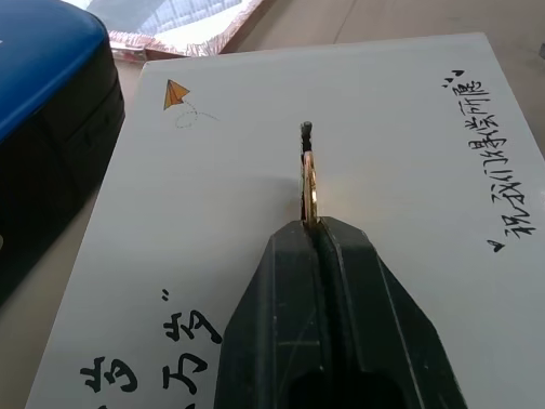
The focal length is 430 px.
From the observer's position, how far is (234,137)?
0.136 metres

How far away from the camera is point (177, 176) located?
130 millimetres

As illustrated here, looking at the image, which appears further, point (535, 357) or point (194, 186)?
point (194, 186)

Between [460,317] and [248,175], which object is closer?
[460,317]

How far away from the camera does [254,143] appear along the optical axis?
13.4 cm

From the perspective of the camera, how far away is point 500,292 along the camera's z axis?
99 mm

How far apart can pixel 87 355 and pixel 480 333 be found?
9.0cm

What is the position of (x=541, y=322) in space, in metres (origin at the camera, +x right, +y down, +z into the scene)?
(0.060, 0.026, 0.094)

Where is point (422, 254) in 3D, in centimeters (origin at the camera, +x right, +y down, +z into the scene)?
(3.8, 1.3, 10.7)

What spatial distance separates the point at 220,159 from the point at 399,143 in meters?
0.054

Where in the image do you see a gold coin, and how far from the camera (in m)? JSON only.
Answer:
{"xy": [307, 180], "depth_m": 0.110}

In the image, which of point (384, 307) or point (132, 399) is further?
point (132, 399)

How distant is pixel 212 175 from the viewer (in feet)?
0.421

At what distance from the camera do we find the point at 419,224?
0.112 metres

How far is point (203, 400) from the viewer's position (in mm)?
90

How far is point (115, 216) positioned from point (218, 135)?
41mm

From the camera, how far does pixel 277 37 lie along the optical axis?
15.22 inches

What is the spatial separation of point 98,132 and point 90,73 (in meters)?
0.037
